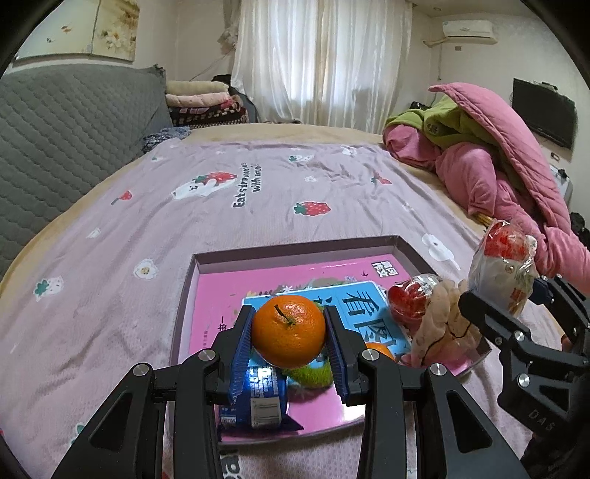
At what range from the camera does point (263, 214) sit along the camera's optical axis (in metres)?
0.414

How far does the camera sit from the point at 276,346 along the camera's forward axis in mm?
95

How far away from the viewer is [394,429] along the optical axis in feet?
0.134

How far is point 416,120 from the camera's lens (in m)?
0.780

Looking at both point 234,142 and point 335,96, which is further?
point 335,96

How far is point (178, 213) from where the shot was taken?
395mm

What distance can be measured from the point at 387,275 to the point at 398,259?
4.4 centimetres

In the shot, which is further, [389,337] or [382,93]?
[382,93]

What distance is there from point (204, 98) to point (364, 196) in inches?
62.26

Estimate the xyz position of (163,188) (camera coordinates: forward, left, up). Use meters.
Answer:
(0.480, 0.313, 0.159)

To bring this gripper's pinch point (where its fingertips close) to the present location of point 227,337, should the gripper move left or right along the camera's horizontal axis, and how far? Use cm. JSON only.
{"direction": "left", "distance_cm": 2.6}

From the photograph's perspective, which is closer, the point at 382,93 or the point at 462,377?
the point at 462,377

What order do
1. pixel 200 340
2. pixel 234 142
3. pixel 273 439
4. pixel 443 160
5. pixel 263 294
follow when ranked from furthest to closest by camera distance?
1. pixel 234 142
2. pixel 443 160
3. pixel 263 294
4. pixel 200 340
5. pixel 273 439

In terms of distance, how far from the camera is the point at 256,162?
0.634 m

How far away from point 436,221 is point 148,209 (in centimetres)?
62.0

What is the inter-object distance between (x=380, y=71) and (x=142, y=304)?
3.190 metres

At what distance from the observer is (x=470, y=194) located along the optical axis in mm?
479

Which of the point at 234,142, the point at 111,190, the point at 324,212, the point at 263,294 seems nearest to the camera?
the point at 263,294

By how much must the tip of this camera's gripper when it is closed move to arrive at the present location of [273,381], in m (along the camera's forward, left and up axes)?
(0.026, 0.014, -0.065)

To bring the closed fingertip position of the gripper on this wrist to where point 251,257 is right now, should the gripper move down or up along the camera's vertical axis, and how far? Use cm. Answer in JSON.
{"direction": "up", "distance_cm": 2.9}

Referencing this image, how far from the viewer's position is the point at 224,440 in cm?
11.7

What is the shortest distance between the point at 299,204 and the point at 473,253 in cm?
36.9

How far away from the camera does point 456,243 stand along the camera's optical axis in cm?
36.9

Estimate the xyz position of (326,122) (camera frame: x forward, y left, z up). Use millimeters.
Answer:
(2380, -411, 1561)

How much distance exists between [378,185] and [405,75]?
113.74 inches

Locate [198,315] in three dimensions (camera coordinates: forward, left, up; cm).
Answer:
(23.3, 10.5, -7.1)

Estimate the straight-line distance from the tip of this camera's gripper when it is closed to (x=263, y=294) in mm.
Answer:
141
